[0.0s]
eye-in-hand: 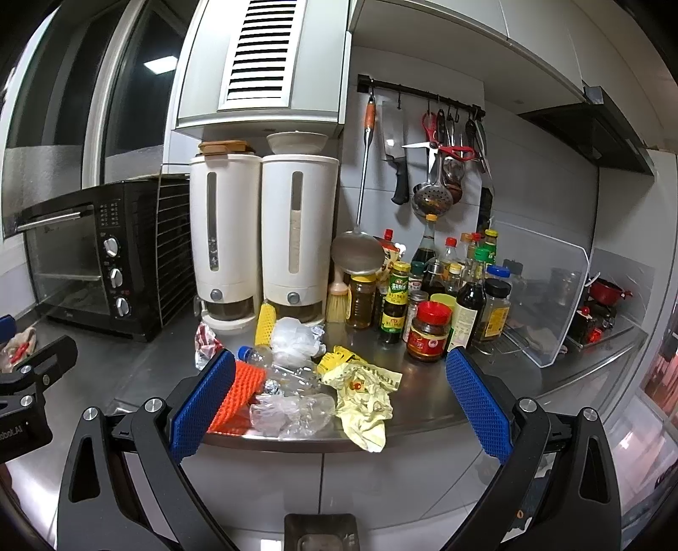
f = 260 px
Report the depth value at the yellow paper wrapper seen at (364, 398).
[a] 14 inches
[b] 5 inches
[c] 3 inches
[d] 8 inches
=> [a] 14 inches
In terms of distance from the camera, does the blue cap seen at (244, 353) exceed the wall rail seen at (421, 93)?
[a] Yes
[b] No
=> [b] No
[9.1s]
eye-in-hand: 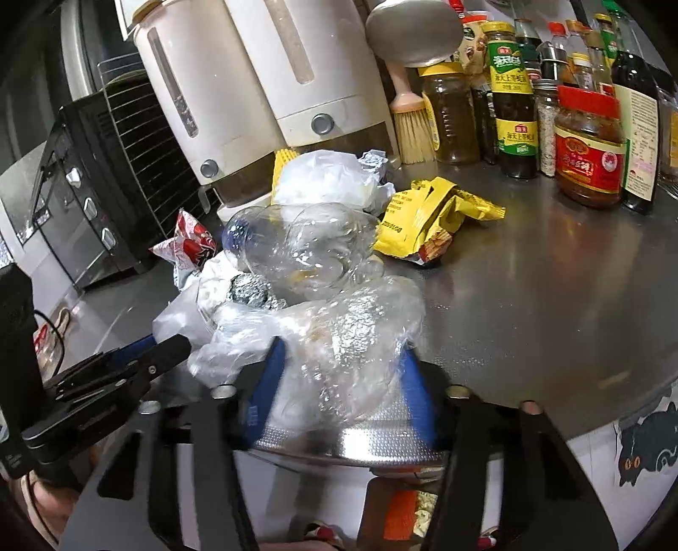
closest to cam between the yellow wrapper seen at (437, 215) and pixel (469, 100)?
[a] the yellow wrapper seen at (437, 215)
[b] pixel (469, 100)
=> [a] the yellow wrapper seen at (437, 215)
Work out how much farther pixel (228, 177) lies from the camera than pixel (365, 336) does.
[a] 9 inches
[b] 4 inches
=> [a] 9 inches
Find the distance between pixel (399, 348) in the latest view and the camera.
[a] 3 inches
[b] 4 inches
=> [b] 4 inches
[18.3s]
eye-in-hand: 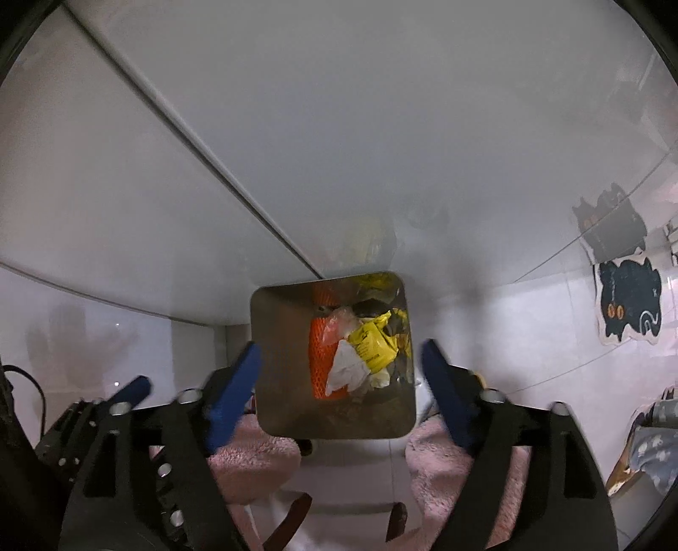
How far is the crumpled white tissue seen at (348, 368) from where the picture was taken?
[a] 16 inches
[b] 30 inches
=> [a] 16 inches
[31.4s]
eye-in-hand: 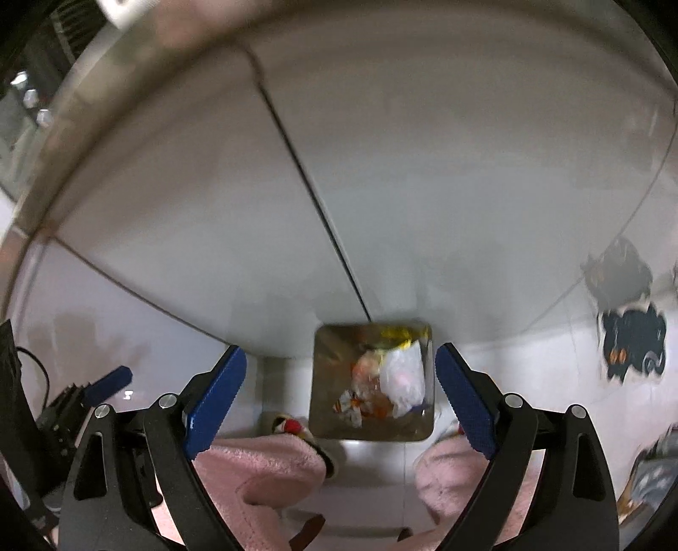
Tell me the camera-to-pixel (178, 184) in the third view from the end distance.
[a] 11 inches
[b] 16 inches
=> [b] 16 inches
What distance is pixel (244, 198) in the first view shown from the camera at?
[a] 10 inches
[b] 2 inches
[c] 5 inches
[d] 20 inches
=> [d] 20 inches
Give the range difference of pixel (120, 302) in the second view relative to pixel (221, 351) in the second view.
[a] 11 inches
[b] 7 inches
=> [b] 7 inches
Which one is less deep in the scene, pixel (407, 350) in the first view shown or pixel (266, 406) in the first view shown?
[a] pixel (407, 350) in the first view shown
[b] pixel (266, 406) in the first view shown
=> [b] pixel (266, 406) in the first view shown
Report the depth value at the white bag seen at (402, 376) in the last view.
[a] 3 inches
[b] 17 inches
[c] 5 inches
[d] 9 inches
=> [b] 17 inches
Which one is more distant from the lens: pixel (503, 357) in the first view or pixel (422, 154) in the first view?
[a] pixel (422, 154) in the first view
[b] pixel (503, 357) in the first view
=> [a] pixel (422, 154) in the first view
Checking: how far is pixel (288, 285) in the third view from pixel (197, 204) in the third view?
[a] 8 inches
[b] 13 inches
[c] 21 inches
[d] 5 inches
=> [a] 8 inches
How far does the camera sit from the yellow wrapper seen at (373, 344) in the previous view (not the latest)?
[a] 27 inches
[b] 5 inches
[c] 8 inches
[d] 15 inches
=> [d] 15 inches
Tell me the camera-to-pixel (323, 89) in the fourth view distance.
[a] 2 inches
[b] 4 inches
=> [b] 4 inches
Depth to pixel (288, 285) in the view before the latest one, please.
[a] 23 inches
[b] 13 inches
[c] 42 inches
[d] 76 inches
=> [b] 13 inches
